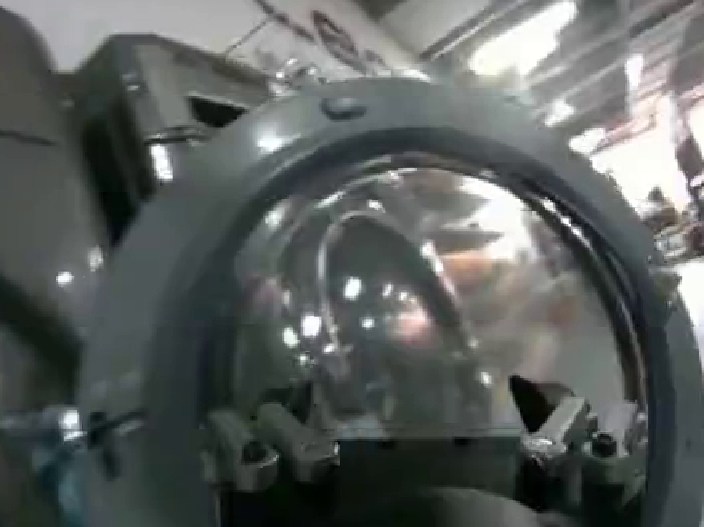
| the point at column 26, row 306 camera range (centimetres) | 40.7 |
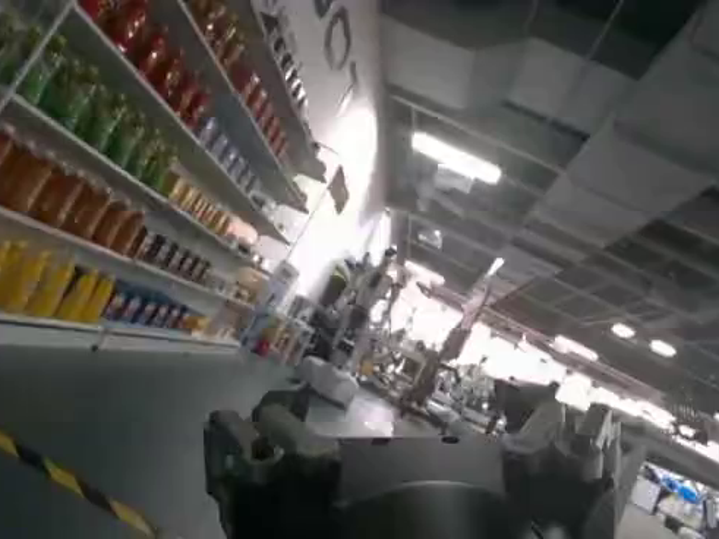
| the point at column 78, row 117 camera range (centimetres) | 166.2 |
